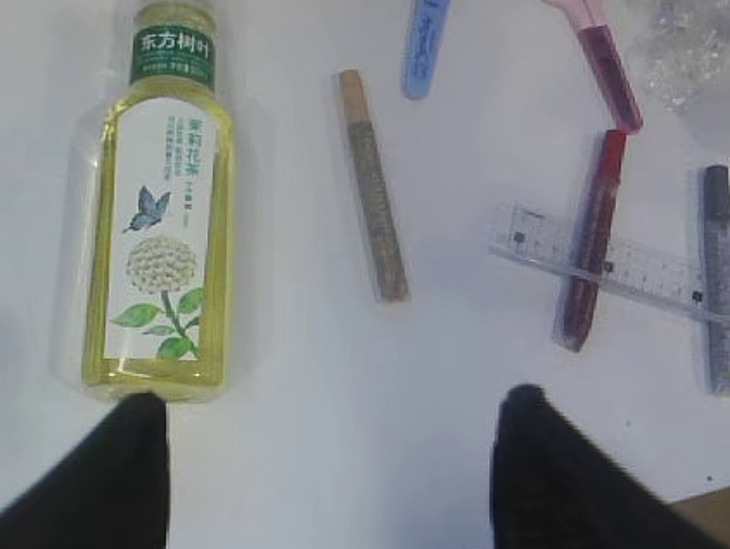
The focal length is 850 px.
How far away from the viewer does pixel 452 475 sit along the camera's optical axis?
0.42m

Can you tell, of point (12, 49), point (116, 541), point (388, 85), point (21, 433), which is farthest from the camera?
point (388, 85)

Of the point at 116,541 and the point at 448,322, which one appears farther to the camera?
the point at 448,322

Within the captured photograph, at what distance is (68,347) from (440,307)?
0.600 feet

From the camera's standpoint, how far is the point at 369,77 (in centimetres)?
46.8

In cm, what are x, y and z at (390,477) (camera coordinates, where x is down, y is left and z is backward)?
(9.5, -1.1, -40.9)

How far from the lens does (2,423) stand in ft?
1.23

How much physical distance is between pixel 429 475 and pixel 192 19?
24.5 centimetres

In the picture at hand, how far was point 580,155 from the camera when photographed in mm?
484

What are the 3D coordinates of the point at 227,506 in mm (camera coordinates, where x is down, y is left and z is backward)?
(104, 62, -389)

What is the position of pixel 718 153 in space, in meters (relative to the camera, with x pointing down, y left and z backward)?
(-0.071, -0.204, -0.504)

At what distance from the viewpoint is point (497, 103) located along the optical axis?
0.48 meters

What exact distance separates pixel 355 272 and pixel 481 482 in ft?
0.39

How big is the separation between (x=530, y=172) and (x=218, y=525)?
0.25m

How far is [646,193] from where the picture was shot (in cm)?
48.5

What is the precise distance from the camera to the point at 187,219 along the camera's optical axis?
358 millimetres

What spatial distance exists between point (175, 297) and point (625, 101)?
0.29m

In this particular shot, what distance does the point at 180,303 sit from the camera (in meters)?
0.35

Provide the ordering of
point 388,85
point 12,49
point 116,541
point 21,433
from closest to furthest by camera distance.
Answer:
point 116,541 → point 21,433 → point 12,49 → point 388,85

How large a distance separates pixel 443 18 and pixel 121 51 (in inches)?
7.16

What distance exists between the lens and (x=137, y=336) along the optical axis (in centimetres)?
34.0

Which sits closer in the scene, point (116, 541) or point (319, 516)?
point (116, 541)
